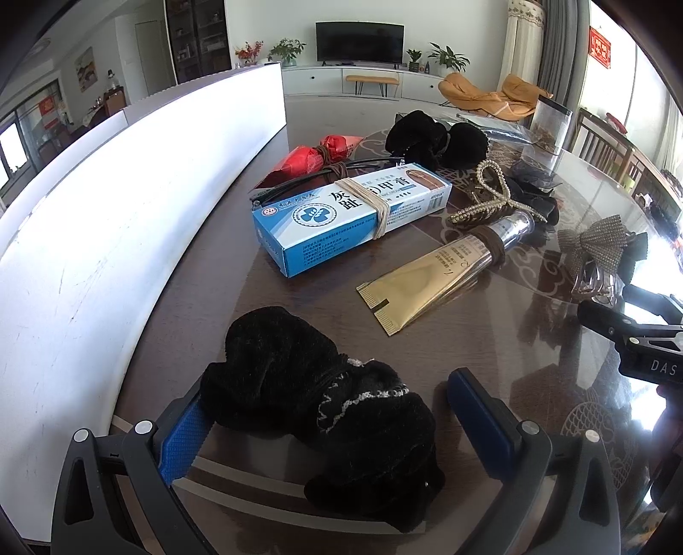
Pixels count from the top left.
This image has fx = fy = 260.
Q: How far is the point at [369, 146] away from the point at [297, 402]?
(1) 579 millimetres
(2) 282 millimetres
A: 2
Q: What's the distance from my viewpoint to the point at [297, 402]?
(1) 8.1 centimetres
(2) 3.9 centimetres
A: 1
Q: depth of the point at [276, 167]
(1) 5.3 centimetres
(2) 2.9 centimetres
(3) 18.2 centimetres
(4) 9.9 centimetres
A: 3
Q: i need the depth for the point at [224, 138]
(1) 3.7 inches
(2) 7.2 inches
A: 2
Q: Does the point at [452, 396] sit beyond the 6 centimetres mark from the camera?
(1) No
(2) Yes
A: 2
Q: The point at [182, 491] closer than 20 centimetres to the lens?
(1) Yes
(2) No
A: 1
